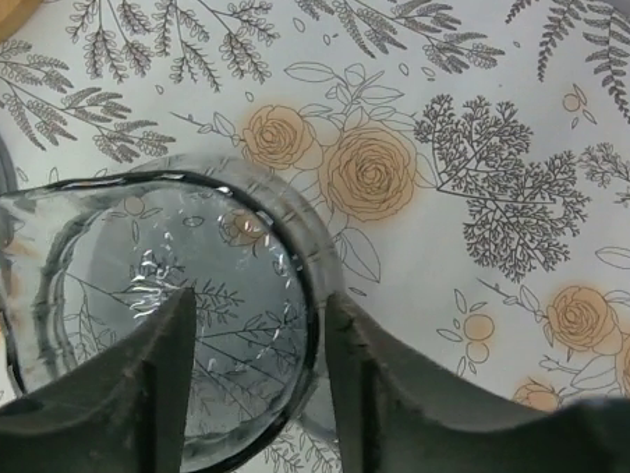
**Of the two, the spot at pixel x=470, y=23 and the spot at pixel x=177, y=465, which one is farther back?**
the spot at pixel x=470, y=23

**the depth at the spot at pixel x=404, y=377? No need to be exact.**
9 centimeters

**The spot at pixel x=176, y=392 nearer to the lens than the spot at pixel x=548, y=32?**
yes

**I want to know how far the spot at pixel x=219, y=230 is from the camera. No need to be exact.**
22 centimeters

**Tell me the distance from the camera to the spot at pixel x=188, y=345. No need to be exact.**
13 centimeters

